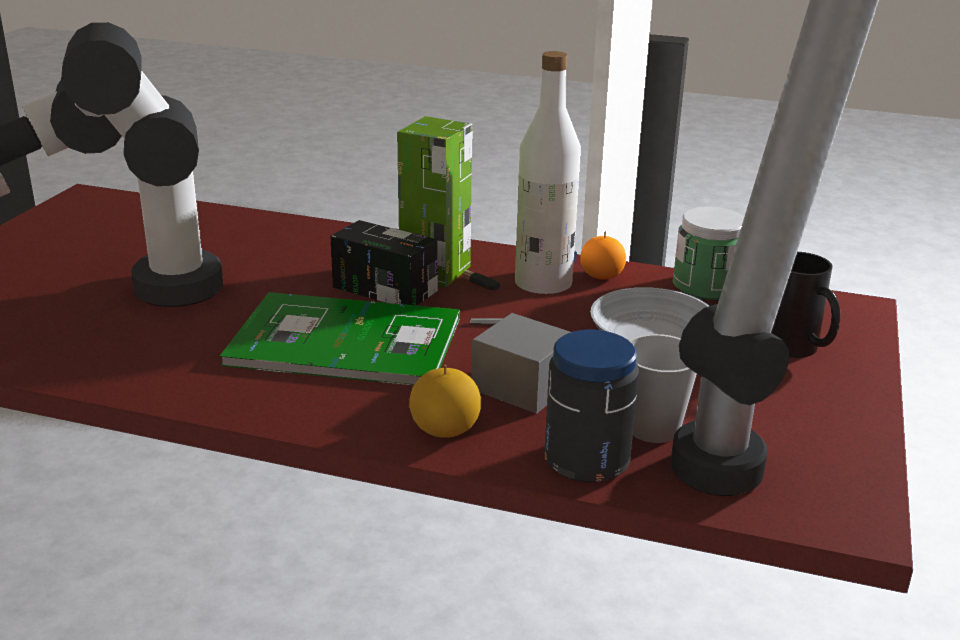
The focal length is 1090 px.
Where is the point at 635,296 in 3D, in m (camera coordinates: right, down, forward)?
(0.193, -0.029, 1.354)

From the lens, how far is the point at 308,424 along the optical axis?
113.0 cm

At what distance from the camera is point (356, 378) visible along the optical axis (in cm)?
121.2

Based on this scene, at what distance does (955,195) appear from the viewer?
4349 mm

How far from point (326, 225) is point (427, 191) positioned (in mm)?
281

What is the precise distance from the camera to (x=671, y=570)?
7.618ft

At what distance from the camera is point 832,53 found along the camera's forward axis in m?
0.884

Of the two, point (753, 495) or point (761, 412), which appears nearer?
point (753, 495)

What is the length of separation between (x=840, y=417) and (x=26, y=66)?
562.3 centimetres

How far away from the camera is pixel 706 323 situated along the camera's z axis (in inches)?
39.47

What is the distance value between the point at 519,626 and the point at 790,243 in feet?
4.616

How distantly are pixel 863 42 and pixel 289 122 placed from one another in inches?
171.90

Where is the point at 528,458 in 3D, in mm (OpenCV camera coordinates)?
(48, 137, 1083)

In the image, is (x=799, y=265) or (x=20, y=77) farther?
(x=20, y=77)

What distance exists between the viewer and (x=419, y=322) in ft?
4.290

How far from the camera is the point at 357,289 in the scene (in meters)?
1.395

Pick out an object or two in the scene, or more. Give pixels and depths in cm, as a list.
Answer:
- box [515, 361]: 114.4 cm
- plug [481, 280]: 142.1 cm

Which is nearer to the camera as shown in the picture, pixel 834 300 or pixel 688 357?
pixel 688 357
